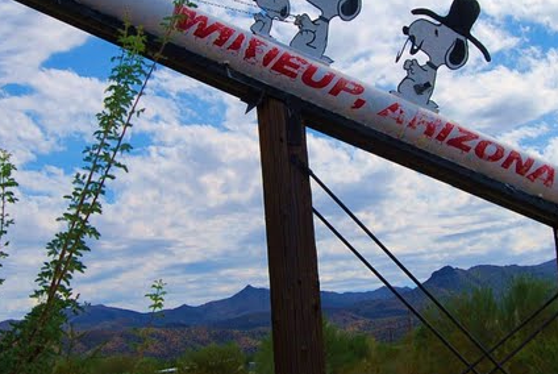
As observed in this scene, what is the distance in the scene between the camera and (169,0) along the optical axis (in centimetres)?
687

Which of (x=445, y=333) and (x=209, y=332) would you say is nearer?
(x=445, y=333)

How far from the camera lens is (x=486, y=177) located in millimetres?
8090

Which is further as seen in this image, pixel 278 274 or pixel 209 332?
pixel 209 332

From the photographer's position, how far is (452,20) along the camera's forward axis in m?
8.03

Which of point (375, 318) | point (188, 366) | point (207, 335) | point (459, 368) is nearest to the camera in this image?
point (459, 368)

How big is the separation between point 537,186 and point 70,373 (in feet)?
14.7

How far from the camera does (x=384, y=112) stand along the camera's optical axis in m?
7.59

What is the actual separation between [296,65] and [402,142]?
1139mm

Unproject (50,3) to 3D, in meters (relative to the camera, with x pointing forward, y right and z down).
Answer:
(6.77, -1.59, -1.28)

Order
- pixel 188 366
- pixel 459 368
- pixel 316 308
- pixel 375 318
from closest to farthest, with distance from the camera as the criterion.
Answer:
1. pixel 316 308
2. pixel 459 368
3. pixel 188 366
4. pixel 375 318

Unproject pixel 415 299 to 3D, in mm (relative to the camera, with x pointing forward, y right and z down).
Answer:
(34296, 4753, 3898)

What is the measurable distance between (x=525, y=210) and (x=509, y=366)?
518cm

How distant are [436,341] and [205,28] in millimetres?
8474

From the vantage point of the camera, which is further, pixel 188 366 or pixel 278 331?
pixel 188 366

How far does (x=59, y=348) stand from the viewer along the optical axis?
2926 millimetres

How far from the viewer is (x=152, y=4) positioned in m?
6.81

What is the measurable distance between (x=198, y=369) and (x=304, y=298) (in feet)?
36.3

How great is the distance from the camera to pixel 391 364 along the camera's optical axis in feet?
56.5

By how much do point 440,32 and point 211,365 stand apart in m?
10.9

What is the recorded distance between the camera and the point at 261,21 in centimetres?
722

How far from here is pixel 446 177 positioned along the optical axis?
317 inches

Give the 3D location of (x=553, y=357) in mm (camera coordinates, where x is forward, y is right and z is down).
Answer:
(12229, 3405, 2105)
